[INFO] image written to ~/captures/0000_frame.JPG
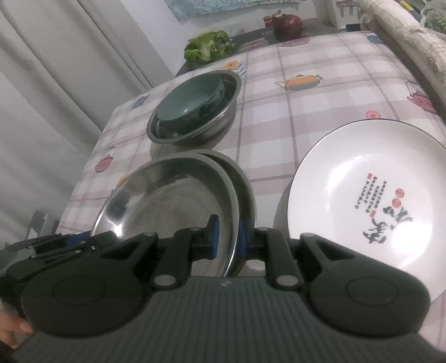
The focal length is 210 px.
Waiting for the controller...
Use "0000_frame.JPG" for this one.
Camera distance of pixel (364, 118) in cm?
21.5cm.
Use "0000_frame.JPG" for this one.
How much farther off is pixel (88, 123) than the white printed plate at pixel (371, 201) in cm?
105.2cm.
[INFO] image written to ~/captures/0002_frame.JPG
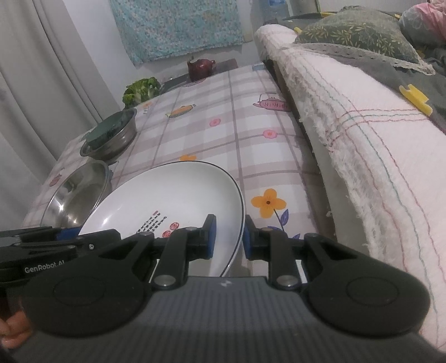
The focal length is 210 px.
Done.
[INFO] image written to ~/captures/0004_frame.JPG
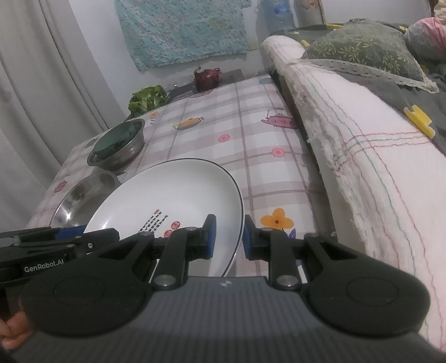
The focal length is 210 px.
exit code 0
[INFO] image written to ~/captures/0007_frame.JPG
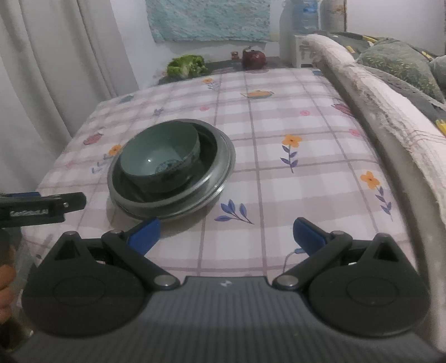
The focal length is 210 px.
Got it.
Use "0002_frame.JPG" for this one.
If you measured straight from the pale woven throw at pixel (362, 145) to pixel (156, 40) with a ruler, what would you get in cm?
222.9cm.
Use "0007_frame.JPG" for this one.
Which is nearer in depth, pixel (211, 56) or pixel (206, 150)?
Pixel (206, 150).
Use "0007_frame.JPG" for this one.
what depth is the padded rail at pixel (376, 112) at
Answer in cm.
32.5cm.
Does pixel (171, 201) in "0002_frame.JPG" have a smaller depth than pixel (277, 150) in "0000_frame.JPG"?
Yes.
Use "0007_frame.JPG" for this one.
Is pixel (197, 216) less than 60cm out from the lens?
Yes.
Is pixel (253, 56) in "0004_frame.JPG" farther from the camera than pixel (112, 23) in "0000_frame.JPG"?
Yes.
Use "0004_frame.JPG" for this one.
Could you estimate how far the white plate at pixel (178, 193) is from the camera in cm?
20.3cm.
